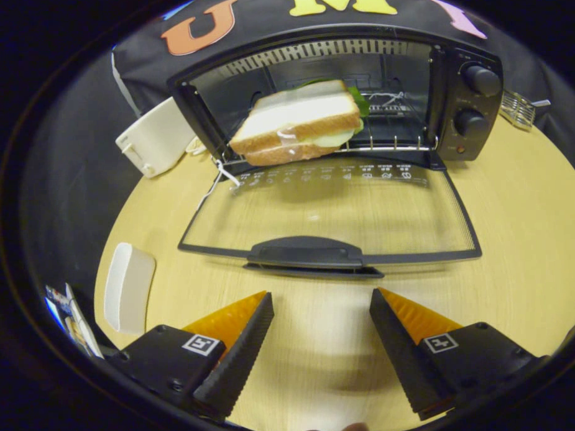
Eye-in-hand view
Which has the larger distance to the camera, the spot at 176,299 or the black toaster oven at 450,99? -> The spot at 176,299, by depth.
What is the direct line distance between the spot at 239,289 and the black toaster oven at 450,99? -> About 29.5 centimetres apart.
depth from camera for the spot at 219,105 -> It's roughly 21.0 centimetres from the lens.
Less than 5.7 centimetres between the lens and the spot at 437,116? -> nope
